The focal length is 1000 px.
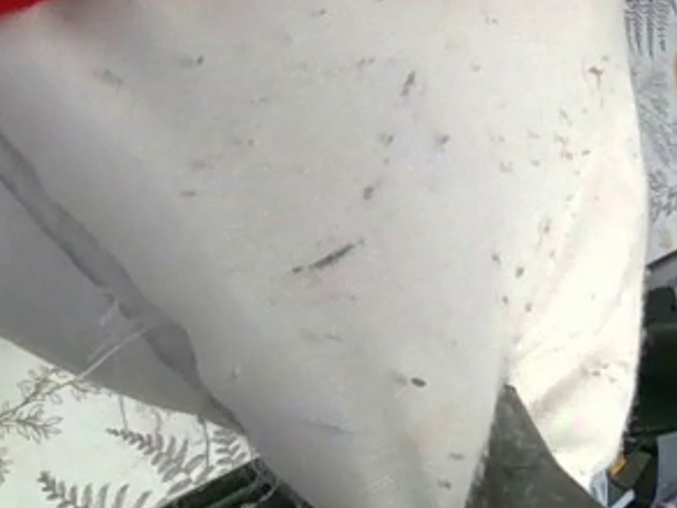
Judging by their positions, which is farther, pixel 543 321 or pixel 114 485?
pixel 114 485

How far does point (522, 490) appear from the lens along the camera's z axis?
0.094m

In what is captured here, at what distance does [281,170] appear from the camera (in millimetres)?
95

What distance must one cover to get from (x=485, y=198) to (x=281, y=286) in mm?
23

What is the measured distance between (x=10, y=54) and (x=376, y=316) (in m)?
0.041

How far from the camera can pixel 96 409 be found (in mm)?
361

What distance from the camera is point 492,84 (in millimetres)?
103

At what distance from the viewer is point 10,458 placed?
0.338 metres

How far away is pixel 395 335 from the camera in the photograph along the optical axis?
97 mm

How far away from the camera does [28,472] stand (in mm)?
341

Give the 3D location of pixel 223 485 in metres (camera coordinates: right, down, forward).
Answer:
(-0.044, 0.091, 0.397)

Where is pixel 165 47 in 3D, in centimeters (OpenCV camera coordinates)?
(-1.5, -1.9, 9.4)

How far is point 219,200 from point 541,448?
0.142 ft

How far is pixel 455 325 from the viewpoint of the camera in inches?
3.90

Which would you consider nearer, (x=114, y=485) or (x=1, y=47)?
(x=1, y=47)

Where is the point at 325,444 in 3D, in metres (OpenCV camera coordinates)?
(-0.001, 0.018, 0.095)

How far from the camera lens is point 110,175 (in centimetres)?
9.4

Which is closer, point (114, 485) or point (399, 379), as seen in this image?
point (399, 379)

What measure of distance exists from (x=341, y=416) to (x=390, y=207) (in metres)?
0.021
